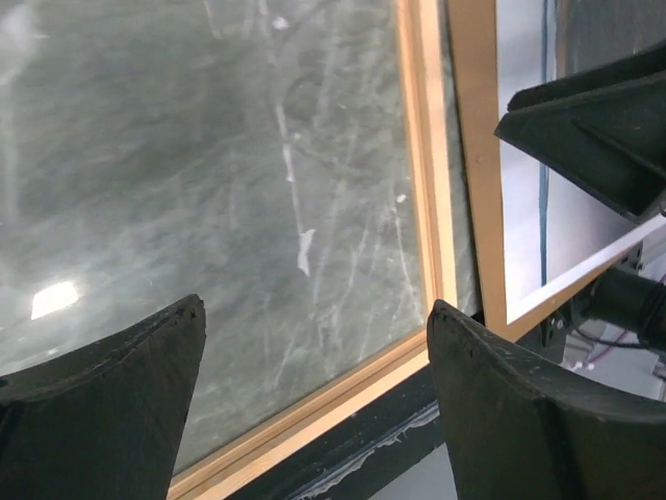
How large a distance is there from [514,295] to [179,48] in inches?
13.53

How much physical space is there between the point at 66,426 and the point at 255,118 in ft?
0.674

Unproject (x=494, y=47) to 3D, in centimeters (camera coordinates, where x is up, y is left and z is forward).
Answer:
(15.0, -12.0, 33.2)

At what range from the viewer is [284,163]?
26.8cm

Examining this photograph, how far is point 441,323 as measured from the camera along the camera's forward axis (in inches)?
5.09

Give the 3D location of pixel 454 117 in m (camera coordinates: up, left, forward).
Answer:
(0.098, -0.090, 0.331)

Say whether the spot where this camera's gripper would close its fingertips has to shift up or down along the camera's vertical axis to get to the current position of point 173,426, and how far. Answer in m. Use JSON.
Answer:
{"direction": "down", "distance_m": 0.029}

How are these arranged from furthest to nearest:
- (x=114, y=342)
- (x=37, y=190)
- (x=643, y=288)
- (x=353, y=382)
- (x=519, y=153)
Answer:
(x=643, y=288)
(x=519, y=153)
(x=353, y=382)
(x=37, y=190)
(x=114, y=342)

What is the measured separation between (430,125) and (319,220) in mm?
97

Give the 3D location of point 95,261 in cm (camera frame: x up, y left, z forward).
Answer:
(-0.6, 12.0, 22.5)

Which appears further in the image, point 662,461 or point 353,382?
point 353,382

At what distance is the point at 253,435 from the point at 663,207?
0.273m

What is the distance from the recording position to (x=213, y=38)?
22.7 cm

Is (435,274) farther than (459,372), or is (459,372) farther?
(435,274)

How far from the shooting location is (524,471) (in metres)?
0.073

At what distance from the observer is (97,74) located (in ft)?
0.669

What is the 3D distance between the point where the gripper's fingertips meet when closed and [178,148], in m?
0.132

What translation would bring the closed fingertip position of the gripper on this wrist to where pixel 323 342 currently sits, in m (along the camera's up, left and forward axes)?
(-0.048, 0.001, 0.174)

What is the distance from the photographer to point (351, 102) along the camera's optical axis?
28.1 cm

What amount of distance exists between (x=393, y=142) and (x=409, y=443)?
269mm

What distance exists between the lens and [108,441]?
0.085m

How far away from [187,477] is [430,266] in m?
0.225

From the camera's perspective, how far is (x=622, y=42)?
1.391 feet

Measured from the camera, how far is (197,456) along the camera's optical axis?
0.952 ft

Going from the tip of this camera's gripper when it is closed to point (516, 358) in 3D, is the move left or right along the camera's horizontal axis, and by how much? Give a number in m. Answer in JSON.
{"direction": "right", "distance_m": 0.044}

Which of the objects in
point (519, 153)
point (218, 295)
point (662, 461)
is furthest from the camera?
point (519, 153)

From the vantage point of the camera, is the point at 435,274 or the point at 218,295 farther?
the point at 435,274
